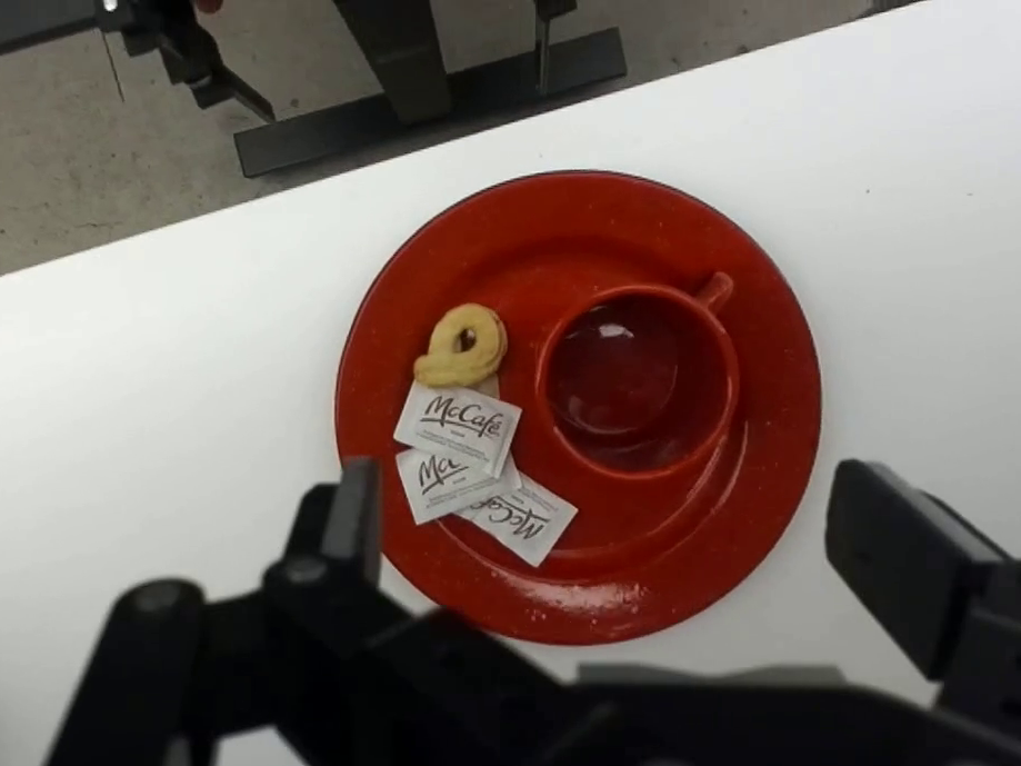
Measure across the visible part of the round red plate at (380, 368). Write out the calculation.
Real size ≈ 26.1 cm
Opposite edges: (479, 192), (683, 619)
Size in pixels = √((683 - 479)² + (619 - 192)²) = 473 px
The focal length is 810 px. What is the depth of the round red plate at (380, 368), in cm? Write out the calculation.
Distance = focal length × real size / size in pixels = 810 × 26.1 / 473 = 44.7 cm
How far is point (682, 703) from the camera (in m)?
0.093
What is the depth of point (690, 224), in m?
0.428
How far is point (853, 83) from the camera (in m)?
0.438
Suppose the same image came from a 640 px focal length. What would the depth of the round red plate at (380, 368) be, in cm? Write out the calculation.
Distance = focal length × real size / size in pixels = 640 × 26.1 / 473 = 35.3 cm
